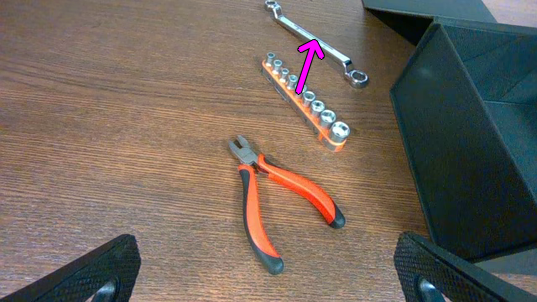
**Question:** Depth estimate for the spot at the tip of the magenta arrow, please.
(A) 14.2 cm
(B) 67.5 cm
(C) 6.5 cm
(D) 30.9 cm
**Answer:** (D)

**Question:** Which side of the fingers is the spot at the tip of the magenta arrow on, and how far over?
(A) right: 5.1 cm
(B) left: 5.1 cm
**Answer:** (A)

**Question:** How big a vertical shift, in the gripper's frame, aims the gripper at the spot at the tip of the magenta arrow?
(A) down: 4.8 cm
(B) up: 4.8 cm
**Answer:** (B)

